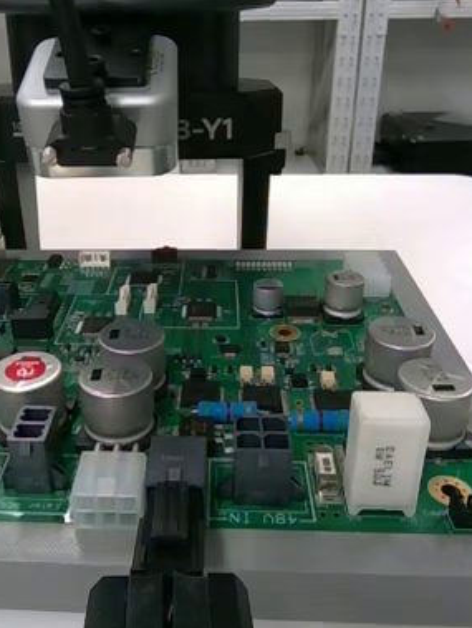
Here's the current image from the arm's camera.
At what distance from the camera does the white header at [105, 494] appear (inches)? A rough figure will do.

The camera is 5 inches from the white header at [105, 494].

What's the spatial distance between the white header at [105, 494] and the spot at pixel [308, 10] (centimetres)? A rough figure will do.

They're about 255 centimetres apart.

